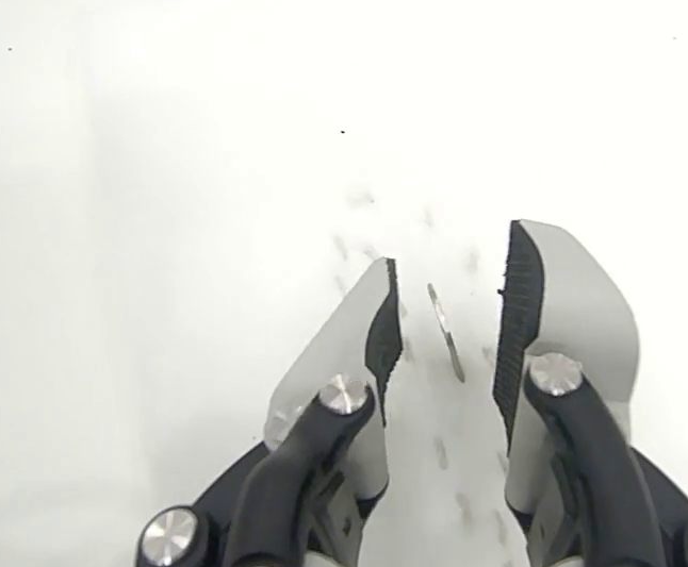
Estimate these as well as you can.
Tell me the distance between the camera and the thin silver key at (447, 337). Around 14.6 cm
For the spot at pixel (29, 19) and the spot at pixel (212, 203), whose distance to the camera is larger? The spot at pixel (29, 19)
Can you tell how far the spot at pixel (50, 135) is from the camera? Around 17.9 cm
